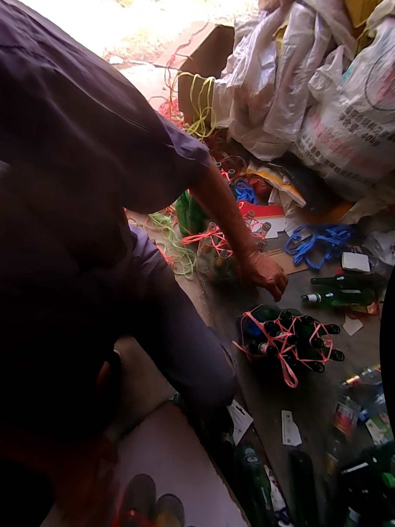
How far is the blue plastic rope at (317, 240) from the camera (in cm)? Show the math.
Endpoints: (284, 247), (346, 247)
Physical size ≈ 27.8 cm
Size in pixels = 346 − 284 = 62 px
Focal length ≈ 180 px
Depth = focal length × physical size / size in pixels = 180 × 27.8 / 62 = 80.7 cm
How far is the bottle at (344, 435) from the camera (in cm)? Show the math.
Endpoints: (351, 398), (329, 476)
Physical size ≈ 27.5 cm
Size in pixels = √((351 − 329)² + (476 − 398)²) = 81 px
Depth = focal length × physical size / size in pixels = 180 × 27.5 / 81 = 61.1 cm
